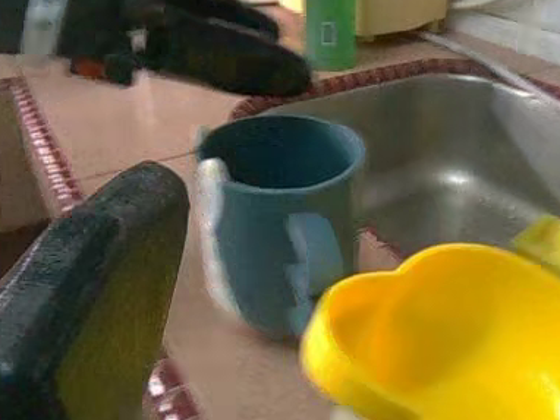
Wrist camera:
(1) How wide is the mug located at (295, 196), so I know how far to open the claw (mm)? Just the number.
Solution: 72
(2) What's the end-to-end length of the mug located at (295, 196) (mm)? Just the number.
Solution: 113
